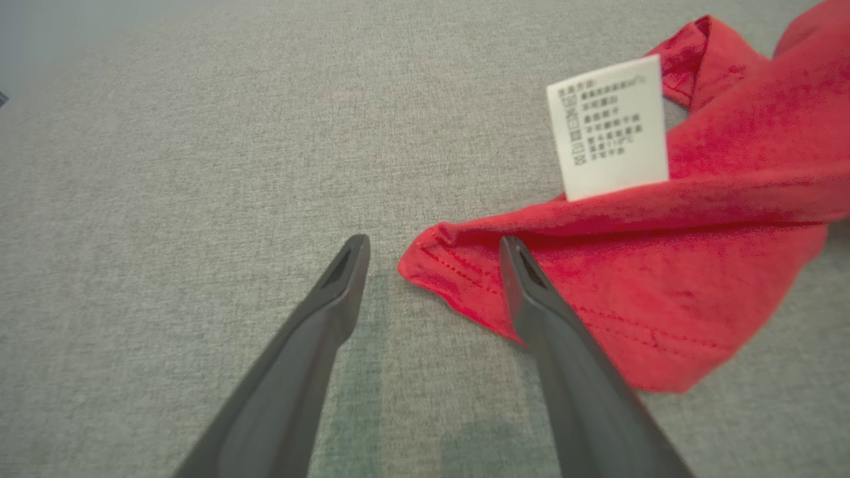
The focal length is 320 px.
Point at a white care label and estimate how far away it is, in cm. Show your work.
Pixel: (611, 125)
Edges: (600, 69), (624, 188)
Span in pixels = sqrt((624 - 600)^2 + (188 - 69)^2) = 121 px
Actual span: about 3.2 cm
Distance = focal length * actual span / span in pixels = 320 * 3.2 / 121 = 8.5 cm
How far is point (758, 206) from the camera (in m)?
0.084
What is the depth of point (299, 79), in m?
0.184
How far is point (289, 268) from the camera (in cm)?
12.4
